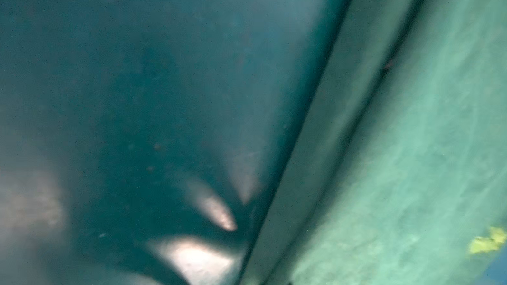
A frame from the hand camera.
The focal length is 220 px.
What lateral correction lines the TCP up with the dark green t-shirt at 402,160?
That's 6.4cm to the right.

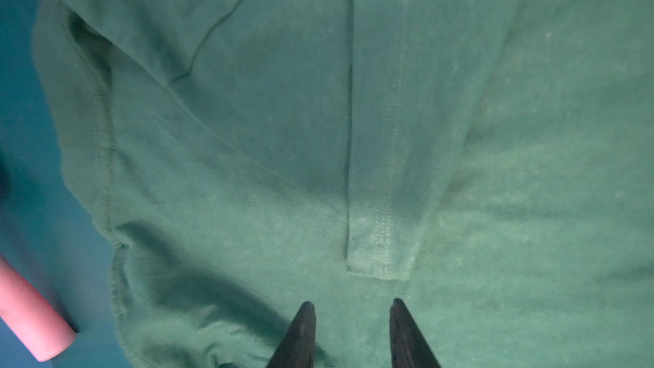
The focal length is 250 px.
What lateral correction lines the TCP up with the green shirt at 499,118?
That's 7.0cm to the right.

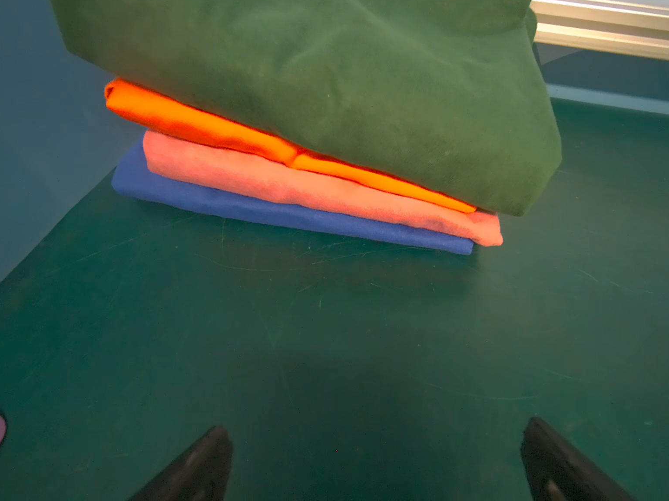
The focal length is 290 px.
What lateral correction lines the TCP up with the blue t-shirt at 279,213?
That's 6.1cm to the left.

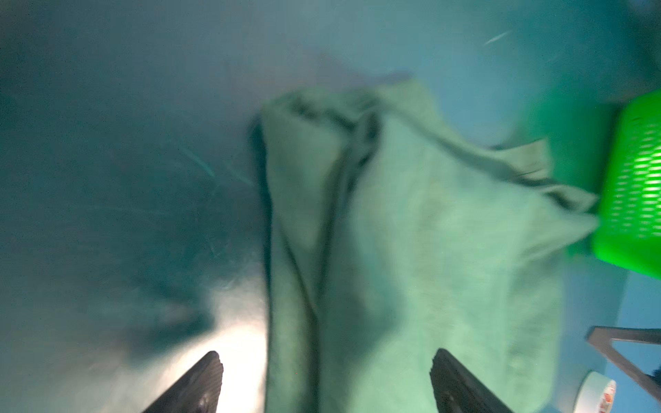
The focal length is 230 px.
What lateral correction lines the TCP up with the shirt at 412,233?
That's 4.8cm to the right.

